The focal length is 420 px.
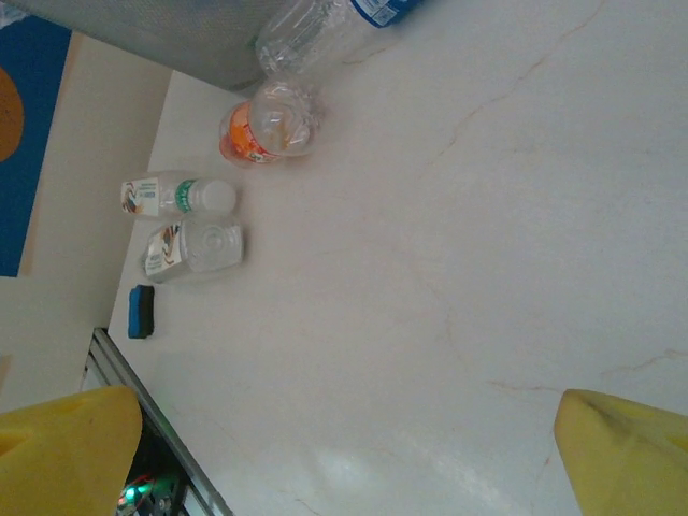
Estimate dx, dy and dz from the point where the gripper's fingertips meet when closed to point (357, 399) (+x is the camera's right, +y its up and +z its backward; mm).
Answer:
(10, -65, -202)

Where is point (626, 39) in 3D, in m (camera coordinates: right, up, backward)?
(0.142, 0.109, -0.209)

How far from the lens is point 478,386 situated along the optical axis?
23.5 cm

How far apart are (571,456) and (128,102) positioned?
76.9cm

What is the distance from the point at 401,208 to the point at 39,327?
67.1cm

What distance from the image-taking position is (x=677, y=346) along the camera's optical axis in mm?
177

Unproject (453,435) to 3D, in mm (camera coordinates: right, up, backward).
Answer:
(64, -102, -242)

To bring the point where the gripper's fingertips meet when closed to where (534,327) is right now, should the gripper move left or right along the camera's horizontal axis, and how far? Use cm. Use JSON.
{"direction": "right", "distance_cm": 9.9}

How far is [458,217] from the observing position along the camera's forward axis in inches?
10.27

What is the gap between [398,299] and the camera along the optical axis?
284mm

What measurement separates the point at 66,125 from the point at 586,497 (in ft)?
2.503

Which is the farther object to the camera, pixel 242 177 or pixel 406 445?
pixel 242 177

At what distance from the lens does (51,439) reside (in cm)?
6.8

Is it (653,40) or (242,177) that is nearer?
(653,40)

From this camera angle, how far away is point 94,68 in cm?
63.9

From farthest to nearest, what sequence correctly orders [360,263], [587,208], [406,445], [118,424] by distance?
[360,263], [406,445], [587,208], [118,424]

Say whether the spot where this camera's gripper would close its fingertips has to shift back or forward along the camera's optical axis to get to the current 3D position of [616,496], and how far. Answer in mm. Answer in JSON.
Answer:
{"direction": "back", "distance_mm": 19}

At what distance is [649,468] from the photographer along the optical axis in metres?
0.067

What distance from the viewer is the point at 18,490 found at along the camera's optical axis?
62mm

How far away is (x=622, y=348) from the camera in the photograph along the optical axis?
0.191 meters

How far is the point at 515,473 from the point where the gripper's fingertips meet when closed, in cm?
16.8

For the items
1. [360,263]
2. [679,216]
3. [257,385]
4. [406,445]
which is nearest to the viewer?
[679,216]

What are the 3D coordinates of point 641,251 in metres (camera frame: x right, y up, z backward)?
(0.137, 0.003, -0.191)

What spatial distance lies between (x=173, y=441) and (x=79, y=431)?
0.452m

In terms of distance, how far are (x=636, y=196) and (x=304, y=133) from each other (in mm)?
233

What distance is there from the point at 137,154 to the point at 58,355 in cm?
36.5

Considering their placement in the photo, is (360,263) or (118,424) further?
(360,263)
